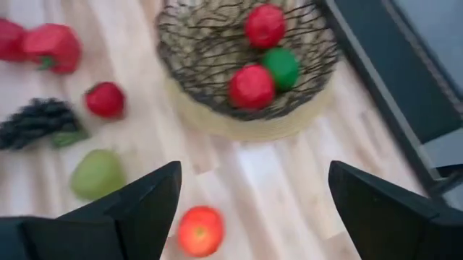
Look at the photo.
- If the end effector should aim straight at the orange fruit, what in-plane move is needed? Tell me briefly.
- You'd go 0.060 m to the left and 0.196 m down.
- how far in front of the tool tip is the orange fruit, along the approach
Tell me briefly.
- About 0.170 m along the axis.
